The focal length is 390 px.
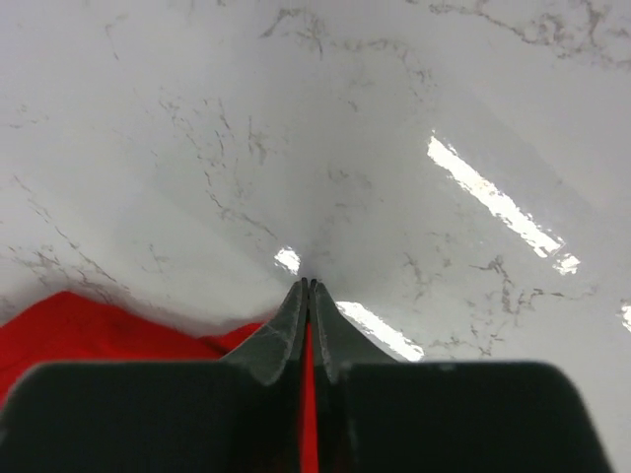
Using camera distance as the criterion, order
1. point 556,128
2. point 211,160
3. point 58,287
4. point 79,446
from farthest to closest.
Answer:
point 58,287
point 211,160
point 556,128
point 79,446

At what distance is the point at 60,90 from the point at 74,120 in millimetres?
11

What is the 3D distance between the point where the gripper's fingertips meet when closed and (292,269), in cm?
1.1

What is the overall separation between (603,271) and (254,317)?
13.0 cm

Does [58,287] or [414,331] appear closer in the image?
[414,331]

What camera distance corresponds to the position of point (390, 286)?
146 mm

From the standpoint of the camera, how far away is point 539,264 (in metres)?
0.135

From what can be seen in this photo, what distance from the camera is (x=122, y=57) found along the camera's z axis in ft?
0.436

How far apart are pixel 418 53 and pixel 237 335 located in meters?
0.099

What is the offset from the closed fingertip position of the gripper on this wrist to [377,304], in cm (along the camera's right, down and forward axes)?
(2.7, 0.6, 0.1)

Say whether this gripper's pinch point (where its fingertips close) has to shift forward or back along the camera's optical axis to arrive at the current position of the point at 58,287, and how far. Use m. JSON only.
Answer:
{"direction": "forward", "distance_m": 0.024}

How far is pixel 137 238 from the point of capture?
0.157 meters

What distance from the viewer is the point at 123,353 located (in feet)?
0.504

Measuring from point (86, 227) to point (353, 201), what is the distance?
111 mm

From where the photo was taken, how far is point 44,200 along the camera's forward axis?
0.158 m

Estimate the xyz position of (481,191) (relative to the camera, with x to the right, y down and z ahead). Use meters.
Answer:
(0.057, -0.015, 0.129)

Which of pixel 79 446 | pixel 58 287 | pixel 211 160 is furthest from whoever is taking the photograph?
pixel 58 287

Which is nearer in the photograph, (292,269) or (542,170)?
(542,170)

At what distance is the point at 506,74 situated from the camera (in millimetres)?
116

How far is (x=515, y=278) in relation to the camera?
13.8 cm

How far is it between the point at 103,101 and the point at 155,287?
0.075 m

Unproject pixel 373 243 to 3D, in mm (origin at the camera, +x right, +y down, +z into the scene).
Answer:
(22, 2, 142)

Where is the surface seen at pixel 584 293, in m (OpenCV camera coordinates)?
(0.096, 0.020, 0.136)

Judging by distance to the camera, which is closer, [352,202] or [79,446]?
[79,446]

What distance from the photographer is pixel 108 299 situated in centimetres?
17.0

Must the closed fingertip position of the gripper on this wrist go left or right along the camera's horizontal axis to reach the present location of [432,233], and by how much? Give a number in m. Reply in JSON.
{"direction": "right", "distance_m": 0.044}
